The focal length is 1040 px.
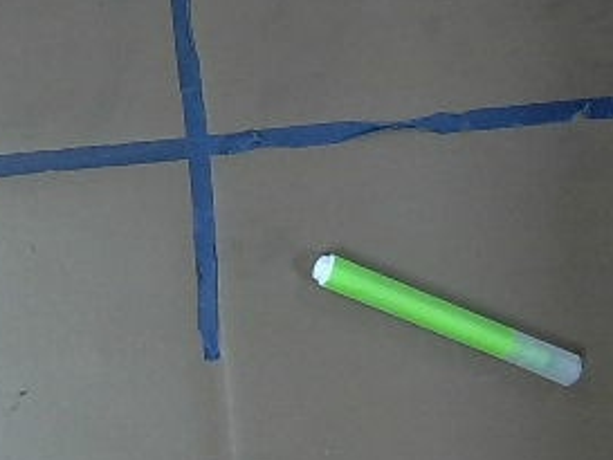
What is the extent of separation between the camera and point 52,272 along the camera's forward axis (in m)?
0.479

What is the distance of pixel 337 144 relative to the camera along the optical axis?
0.487 meters

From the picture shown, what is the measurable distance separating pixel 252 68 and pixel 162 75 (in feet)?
0.136

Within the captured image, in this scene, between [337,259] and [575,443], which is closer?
[337,259]

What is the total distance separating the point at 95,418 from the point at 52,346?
4.1 centimetres

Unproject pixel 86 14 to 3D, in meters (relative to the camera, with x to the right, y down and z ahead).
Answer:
(-0.100, -0.098, 0.466)

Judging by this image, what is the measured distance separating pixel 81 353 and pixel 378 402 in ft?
0.473

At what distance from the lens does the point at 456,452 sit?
0.514 metres

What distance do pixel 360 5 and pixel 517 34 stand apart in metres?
0.074

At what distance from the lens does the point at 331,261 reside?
484 mm

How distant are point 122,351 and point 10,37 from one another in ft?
0.511

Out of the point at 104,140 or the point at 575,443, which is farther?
the point at 575,443

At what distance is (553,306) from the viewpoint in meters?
0.510

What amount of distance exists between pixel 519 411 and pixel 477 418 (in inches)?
0.82

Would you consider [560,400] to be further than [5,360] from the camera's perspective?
Yes

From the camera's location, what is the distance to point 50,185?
474 millimetres

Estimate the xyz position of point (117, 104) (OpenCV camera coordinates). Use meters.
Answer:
(-0.087, -0.058, 0.473)

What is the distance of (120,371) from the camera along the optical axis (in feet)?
1.606

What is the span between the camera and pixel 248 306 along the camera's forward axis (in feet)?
1.616

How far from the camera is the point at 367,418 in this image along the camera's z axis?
0.507 meters

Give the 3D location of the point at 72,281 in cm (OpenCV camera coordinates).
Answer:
(-11.0, 2.4, 48.1)
